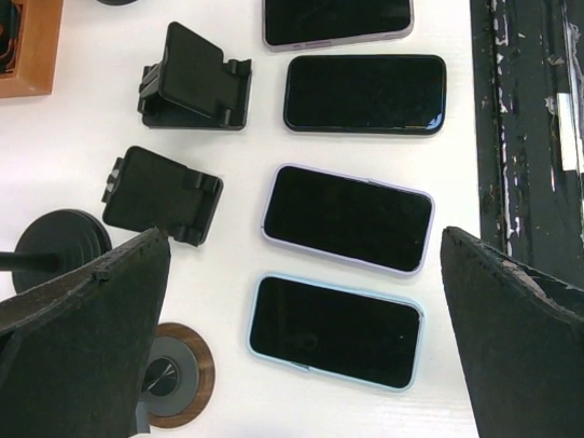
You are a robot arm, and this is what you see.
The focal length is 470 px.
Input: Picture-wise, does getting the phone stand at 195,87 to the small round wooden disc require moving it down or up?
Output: Down
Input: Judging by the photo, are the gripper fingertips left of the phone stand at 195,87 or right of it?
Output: Right
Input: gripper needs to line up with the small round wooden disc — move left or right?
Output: Left
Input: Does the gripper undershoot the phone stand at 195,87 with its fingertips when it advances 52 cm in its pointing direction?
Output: Nope
